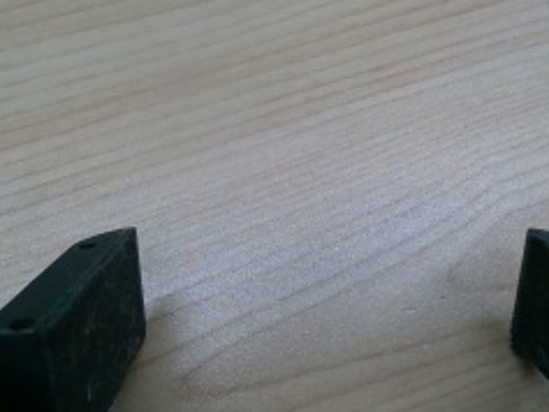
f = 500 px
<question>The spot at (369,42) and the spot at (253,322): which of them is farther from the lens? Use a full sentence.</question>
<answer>Of the pair the spot at (369,42) and the spot at (253,322), the one farther out is the spot at (369,42).</answer>
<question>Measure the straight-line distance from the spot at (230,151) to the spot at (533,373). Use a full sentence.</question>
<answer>The spot at (533,373) lies at a distance from the spot at (230,151) of about 8.5cm.</answer>
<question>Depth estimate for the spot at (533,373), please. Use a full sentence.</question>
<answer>The spot at (533,373) has a depth from the camera of 10.0cm.</answer>
